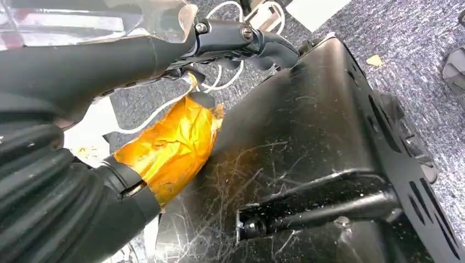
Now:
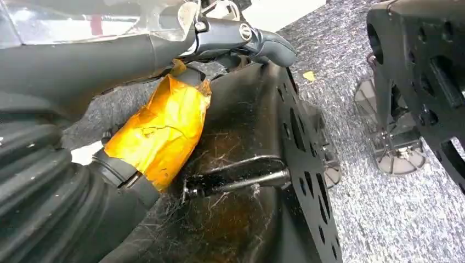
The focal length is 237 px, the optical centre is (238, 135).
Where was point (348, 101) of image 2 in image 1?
[432, 80]
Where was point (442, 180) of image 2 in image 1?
out of view
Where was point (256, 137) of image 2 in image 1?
[331, 143]
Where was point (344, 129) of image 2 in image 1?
[432, 114]
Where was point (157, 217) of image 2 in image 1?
[207, 262]
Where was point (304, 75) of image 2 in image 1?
[367, 61]
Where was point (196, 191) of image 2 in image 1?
[253, 225]
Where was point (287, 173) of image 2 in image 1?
[392, 195]
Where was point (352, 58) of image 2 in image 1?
[430, 28]
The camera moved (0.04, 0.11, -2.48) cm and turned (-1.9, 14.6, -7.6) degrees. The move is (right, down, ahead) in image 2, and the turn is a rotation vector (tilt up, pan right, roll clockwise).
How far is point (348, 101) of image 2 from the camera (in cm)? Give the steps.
Match in image 1: (432, 80)
Lens distortion: small
Corrected for the turn = (432, 80) rotated by (1.9, -14.6, 7.6) degrees = (353, 99)
Shift in x = 353 - 348 = 5 px, too small to triangulate
Estimated depth ≈ 46.8 cm
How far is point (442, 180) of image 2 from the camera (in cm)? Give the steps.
Match in image 1: out of view, so can't triangulate
Estimated depth ≈ 42.8 cm
